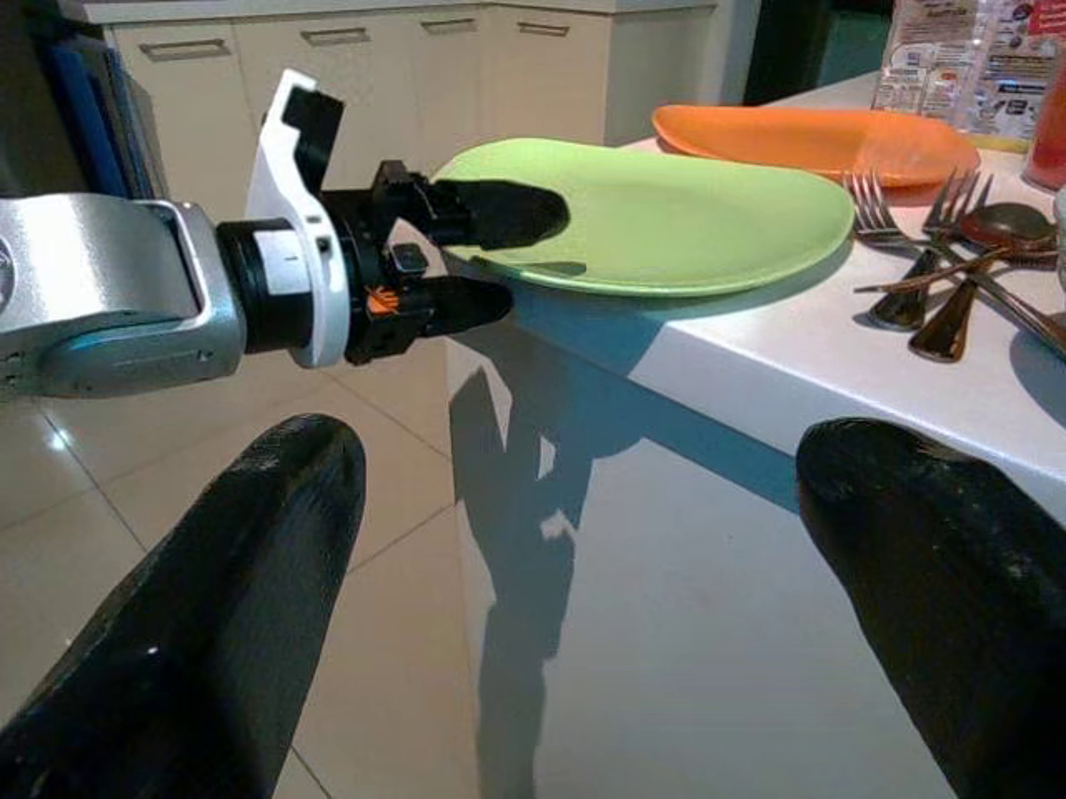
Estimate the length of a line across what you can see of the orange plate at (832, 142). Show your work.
True size: about 21.3 cm
Endpoints: (655, 125), (979, 157)
Size in pixels = sqrt((979 - 655)^2 + (157 - 125)^2) = 326 px
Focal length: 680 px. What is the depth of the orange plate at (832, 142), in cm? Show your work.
Distance from the camera = focal length * true size / size in pixels = 680 * 21.3 / 326 = 44.4 cm
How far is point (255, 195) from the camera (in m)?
0.254
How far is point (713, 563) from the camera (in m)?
0.320
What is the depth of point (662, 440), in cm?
31.1
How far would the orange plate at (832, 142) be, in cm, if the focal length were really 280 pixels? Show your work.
Distance from the camera = focal length * true size / size in pixels = 280 * 21.3 / 326 = 18.3 cm
